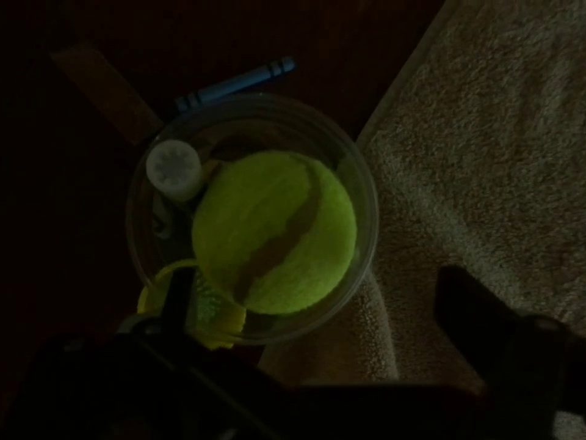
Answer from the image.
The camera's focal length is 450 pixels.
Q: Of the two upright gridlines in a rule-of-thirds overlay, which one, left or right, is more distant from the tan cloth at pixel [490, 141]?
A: left
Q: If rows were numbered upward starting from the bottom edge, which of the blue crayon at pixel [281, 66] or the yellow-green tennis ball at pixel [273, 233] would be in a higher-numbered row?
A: the blue crayon
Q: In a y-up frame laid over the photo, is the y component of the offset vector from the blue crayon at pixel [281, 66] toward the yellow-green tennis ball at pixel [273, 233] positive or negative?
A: negative
